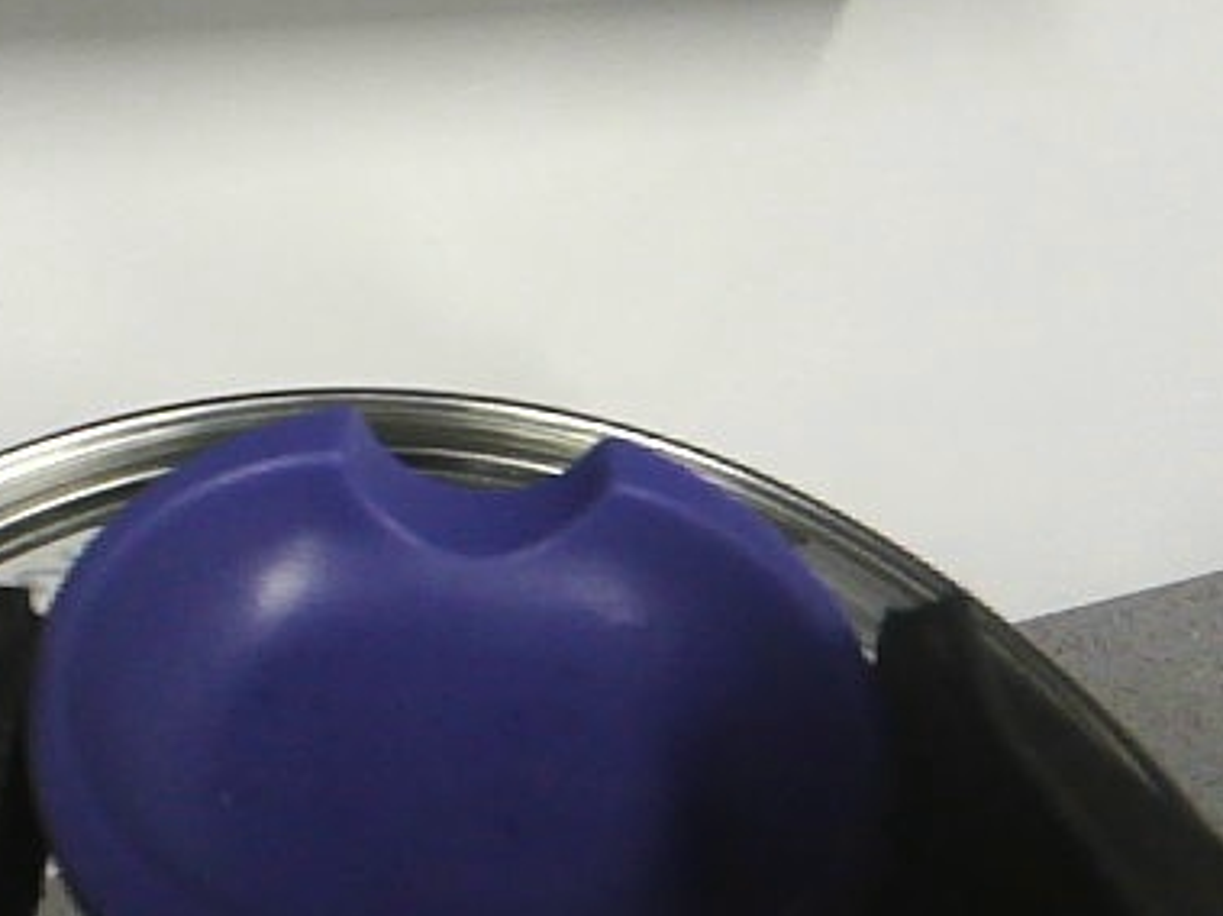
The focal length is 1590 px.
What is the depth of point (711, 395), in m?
0.519
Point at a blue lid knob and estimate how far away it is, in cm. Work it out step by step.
Position in the image: (450, 788)
Edge pixels: (33, 713), (879, 813)
Span in the image = √((879 − 33)² + (813 − 713)²) = 852 px
Actual span ≈ 5.7 cm
Distance = focal length × actual span ÷ span in the image = 1590 × 5.7 ÷ 852 = 10.6 cm
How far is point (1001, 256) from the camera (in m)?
0.550
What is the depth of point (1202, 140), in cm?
56.8
